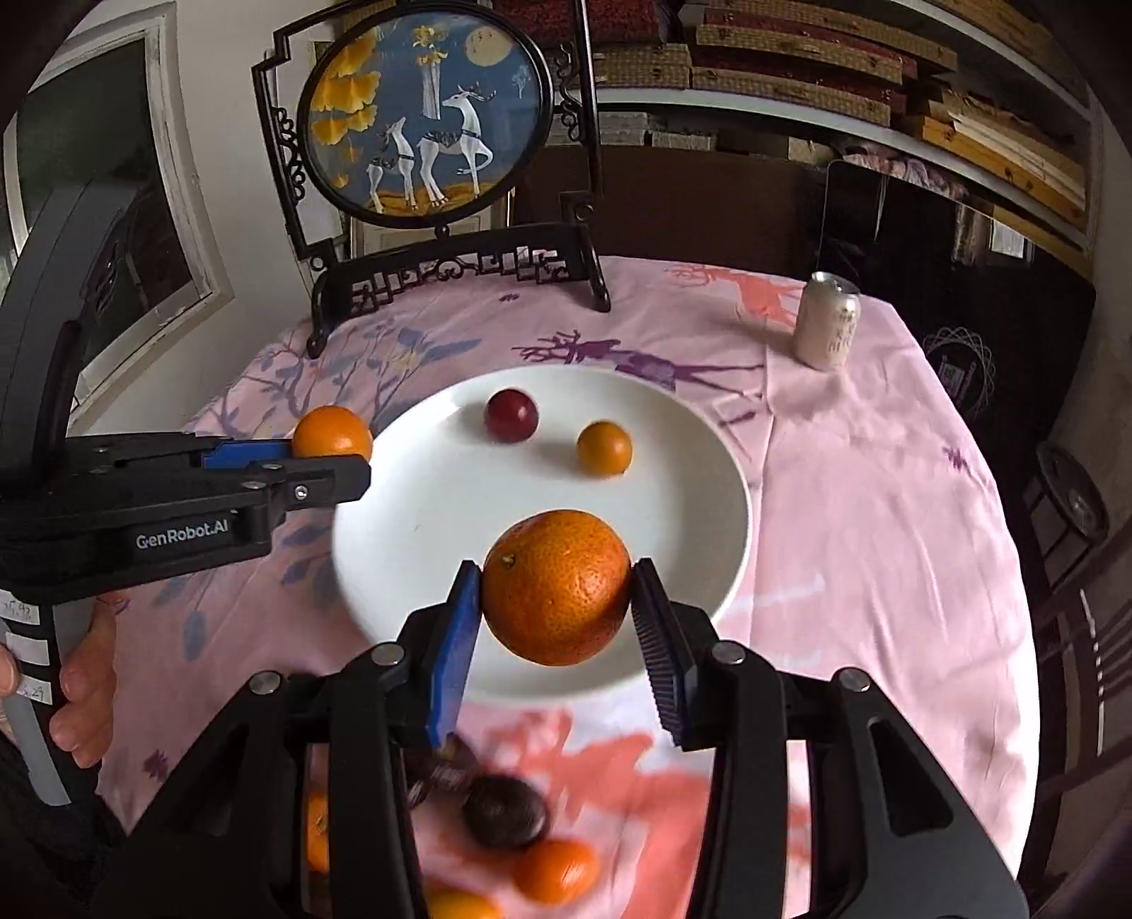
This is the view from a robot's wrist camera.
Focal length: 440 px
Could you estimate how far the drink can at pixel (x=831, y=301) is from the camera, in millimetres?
~335 mm.
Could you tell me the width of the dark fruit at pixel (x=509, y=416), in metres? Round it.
~0.04 m.
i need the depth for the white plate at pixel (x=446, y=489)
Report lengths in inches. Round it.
~12 in.
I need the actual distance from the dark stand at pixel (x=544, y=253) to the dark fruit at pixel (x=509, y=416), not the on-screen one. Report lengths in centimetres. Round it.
~32 cm.
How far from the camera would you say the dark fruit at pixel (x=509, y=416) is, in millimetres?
~307 mm.
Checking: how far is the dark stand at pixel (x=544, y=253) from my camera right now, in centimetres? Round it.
~52 cm.
